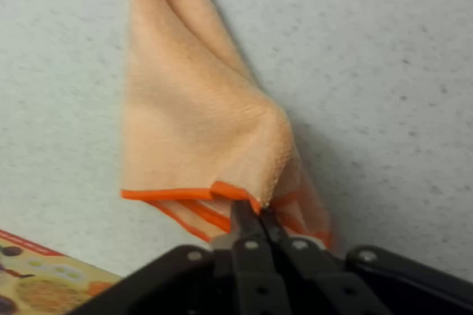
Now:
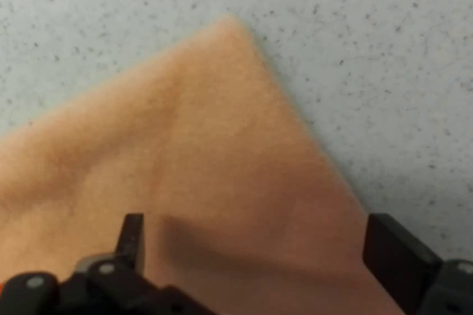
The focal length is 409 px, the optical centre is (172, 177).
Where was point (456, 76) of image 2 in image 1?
out of view
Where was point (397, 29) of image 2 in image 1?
out of view
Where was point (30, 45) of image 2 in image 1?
out of view
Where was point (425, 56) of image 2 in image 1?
out of view
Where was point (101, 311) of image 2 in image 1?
on the gripper
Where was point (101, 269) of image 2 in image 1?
on the gripper
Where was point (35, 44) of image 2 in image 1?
out of view
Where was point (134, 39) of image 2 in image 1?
out of view
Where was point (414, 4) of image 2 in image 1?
out of view
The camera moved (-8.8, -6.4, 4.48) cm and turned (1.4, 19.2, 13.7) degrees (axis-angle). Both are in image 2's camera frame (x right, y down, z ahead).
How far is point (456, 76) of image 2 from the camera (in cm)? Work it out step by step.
Match in image 1: out of view, so can't triangulate
Estimated depth ≈ 17.0 cm
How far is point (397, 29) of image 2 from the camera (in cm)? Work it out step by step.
Match in image 1: out of view, so can't triangulate
Estimated depth ≈ 16.5 cm
